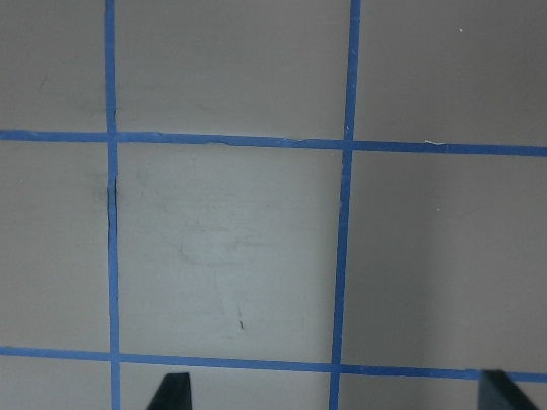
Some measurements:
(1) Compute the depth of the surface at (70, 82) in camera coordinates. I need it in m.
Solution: 0.483
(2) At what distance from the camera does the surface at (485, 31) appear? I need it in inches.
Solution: 17.5
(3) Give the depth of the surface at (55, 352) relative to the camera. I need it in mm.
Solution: 522
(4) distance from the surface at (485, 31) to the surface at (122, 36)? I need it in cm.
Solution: 35.5
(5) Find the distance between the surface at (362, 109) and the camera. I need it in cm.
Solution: 46.3
